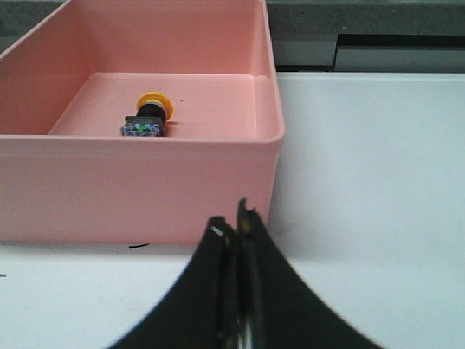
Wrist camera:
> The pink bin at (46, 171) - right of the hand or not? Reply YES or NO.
NO
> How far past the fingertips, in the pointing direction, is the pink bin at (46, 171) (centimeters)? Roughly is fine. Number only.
15
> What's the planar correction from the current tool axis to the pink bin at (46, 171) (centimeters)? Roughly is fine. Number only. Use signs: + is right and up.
(-12, -5)
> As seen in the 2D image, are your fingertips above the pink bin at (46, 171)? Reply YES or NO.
NO
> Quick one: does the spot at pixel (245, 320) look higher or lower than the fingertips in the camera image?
lower
